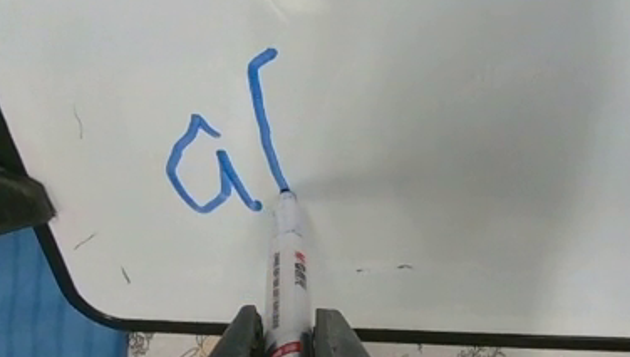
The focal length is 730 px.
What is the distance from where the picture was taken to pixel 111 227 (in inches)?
9.05

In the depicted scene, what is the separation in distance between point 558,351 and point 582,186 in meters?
0.085

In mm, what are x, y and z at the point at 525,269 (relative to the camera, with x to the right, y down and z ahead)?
(61, 27, 212)

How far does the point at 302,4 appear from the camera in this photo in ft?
0.577

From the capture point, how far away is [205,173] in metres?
0.211

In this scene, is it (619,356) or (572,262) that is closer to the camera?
(572,262)

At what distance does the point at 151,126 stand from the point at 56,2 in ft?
0.133

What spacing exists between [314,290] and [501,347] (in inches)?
2.96

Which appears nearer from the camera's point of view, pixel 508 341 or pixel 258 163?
pixel 258 163

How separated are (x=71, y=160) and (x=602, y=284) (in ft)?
0.528

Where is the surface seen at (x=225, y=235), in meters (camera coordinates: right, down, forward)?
(-0.028, 0.018, 0.224)

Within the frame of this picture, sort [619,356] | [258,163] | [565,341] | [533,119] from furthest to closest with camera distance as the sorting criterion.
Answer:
[619,356] > [565,341] > [258,163] > [533,119]

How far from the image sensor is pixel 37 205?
0.223 meters

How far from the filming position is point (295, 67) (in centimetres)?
18.6

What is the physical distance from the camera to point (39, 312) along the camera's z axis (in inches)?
10.91

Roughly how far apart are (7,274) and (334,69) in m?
0.178

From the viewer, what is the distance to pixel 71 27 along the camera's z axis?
190 mm

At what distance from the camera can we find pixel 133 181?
0.218m

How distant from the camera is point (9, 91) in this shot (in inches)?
8.07

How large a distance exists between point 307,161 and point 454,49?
0.168 feet

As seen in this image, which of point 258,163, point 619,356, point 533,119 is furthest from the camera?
point 619,356

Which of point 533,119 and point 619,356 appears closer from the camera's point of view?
point 533,119

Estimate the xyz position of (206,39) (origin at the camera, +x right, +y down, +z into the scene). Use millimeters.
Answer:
(-27, -35, 185)
